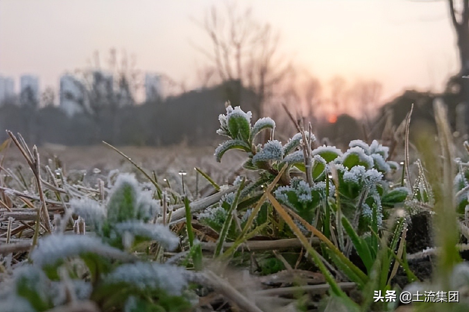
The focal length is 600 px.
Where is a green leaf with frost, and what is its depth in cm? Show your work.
Pixel: (122, 199)
Edges: (117, 222), (129, 174)
Size in pixels = √((129 − 117)² + (222 − 174)²) = 49 px
Physical size ≈ 1.4 cm
Distance = focal length × physical size ÷ size in pixels = 600 × 1.4 ÷ 49 = 17.1 cm
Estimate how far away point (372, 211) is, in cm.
22.2
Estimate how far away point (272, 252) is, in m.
0.226
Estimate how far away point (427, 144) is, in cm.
14.7
